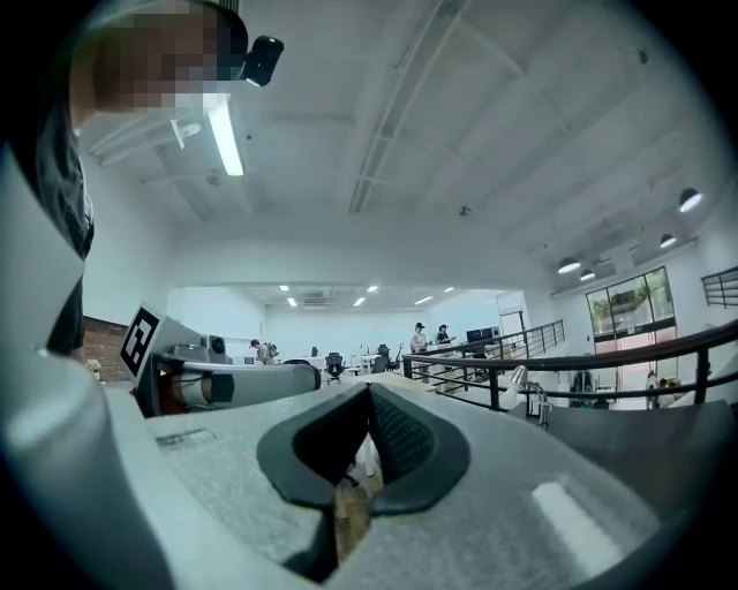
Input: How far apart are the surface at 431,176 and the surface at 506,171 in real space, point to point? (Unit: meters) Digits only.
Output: 1.35
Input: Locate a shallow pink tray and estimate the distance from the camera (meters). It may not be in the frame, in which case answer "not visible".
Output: not visible
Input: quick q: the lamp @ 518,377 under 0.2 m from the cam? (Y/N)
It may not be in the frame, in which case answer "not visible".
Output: N.
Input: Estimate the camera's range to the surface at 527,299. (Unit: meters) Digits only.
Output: 4.23
